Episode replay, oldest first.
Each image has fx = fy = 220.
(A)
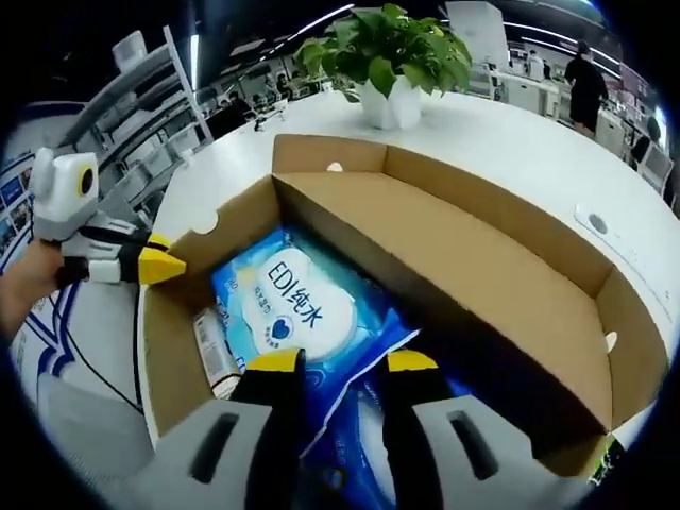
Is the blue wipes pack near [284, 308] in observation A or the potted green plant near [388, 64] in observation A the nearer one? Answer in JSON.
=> {"result": "blue wipes pack"}
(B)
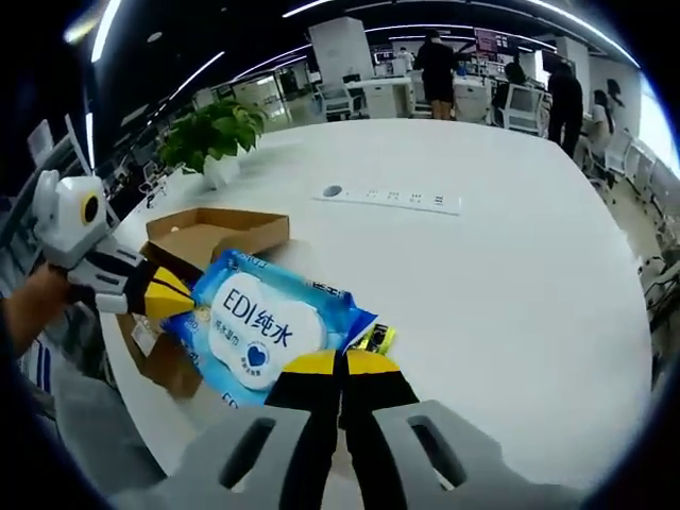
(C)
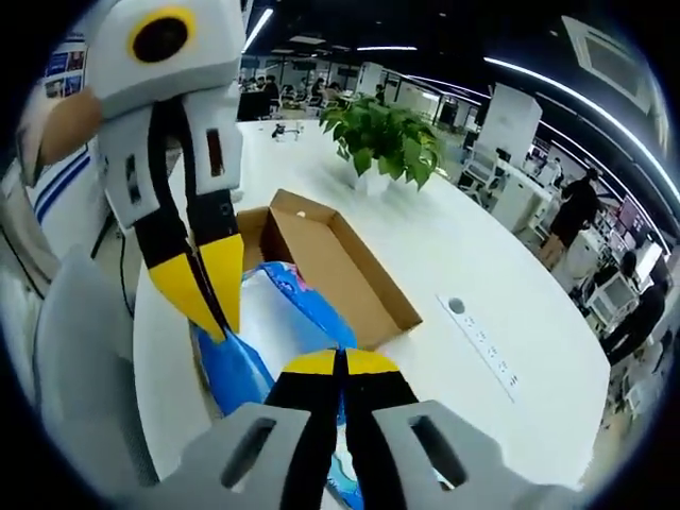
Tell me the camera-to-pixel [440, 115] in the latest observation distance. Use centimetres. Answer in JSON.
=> {"result_cm": 487.5}
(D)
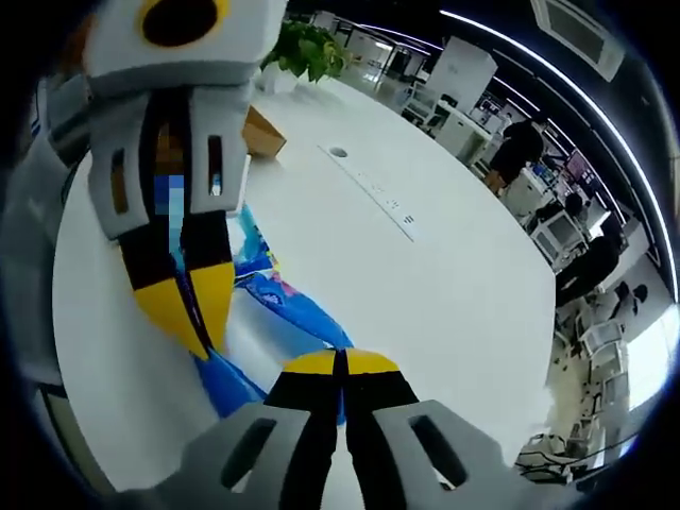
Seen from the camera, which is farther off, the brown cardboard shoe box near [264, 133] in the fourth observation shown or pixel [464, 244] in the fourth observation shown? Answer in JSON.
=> {"result": "pixel [464, 244] in the fourth observation shown"}
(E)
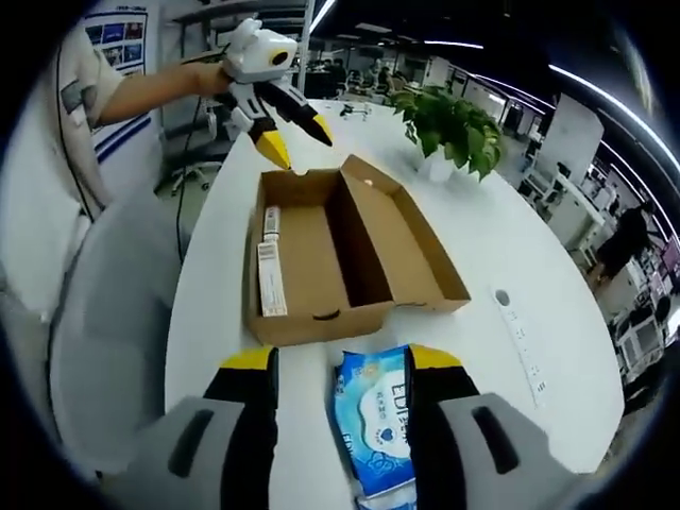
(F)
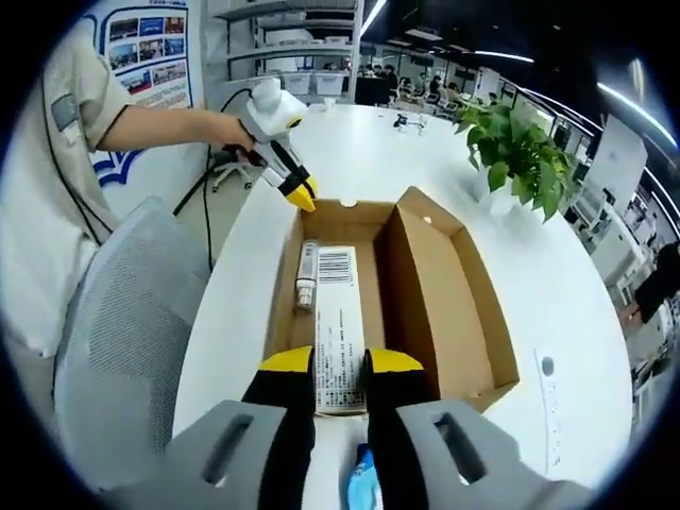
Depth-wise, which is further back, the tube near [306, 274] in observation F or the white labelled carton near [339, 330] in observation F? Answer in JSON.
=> {"result": "tube"}
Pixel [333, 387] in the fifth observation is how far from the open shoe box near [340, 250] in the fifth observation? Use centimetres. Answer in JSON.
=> {"result_cm": 22.8}
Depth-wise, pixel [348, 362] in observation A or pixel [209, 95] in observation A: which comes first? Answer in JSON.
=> {"result": "pixel [348, 362] in observation A"}
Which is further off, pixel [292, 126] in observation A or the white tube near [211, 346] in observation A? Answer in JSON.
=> {"result": "pixel [292, 126] in observation A"}
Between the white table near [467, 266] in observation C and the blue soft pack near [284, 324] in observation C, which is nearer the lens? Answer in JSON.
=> {"result": "blue soft pack"}
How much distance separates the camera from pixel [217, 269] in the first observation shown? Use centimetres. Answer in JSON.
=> {"result_cm": 19.7}
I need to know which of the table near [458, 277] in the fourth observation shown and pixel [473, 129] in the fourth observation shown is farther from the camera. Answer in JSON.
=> {"result": "pixel [473, 129] in the fourth observation shown"}
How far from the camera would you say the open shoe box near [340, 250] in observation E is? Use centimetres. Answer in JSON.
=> {"result_cm": 39.1}
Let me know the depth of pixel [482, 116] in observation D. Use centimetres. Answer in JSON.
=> {"result_cm": 361.4}
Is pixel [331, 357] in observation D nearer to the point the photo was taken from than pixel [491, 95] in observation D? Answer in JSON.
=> {"result": true}
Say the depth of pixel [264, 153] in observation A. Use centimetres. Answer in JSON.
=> {"result_cm": 54.8}
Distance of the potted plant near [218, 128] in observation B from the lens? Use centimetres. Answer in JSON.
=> {"result_cm": 47.8}
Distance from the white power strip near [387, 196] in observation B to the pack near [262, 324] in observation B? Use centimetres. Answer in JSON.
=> {"result_cm": 33.0}
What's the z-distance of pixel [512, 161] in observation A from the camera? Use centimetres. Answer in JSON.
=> {"result_cm": 26.9}
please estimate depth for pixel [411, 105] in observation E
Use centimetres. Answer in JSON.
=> {"result_cm": 53.3}
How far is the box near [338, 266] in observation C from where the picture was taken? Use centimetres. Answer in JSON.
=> {"result_cm": 38.0}
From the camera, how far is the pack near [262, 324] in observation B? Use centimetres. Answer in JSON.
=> {"result_cm": 14.4}
